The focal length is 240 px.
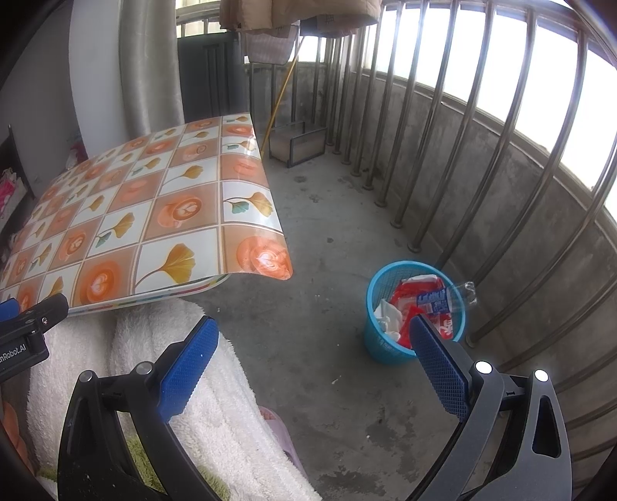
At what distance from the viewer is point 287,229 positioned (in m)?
0.92

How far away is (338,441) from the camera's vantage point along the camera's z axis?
0.46m

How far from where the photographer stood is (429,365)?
0.274 ft

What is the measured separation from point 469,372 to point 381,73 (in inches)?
46.60

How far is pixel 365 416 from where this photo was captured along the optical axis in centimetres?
49.9

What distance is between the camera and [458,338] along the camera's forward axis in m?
0.43

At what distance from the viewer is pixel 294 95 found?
137.0 centimetres

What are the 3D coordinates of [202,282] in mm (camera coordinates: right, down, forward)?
(-99, 23, 196)

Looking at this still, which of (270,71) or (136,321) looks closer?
(136,321)

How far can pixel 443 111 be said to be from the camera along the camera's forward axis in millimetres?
667

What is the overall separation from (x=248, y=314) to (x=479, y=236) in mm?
807

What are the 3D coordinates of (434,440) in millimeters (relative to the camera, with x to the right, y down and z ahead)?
(323, 495, 440)

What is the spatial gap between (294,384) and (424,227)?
683 millimetres

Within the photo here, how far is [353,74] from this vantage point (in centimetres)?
102.5

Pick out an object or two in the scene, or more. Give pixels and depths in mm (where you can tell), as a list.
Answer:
- small blue mesh waste basket (386, 347)
- yellow broom handle (280, 96): 1121 mm
- clear plastic bottle (463, 295)
- small metal frame stand (297, 143): 1191 mm

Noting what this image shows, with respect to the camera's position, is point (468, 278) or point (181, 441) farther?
point (468, 278)

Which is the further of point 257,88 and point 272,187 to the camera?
point 257,88

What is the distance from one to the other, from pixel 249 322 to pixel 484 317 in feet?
2.66
